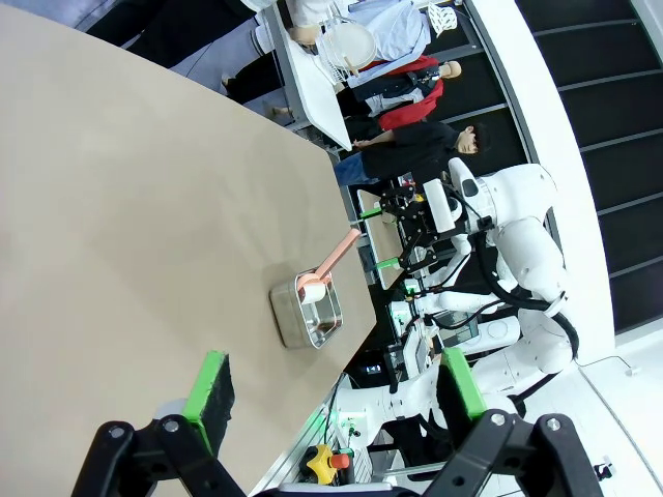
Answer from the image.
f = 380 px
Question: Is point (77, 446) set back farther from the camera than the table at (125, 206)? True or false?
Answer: False

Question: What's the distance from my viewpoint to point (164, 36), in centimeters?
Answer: Approximately 90.4 cm

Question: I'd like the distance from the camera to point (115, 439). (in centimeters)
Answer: Approximately 8.3 cm

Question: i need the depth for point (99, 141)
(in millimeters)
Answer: Approximately 338 mm

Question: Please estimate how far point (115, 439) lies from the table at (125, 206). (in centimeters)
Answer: Approximately 33.7 cm

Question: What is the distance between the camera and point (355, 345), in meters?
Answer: Approximately 0.941 m

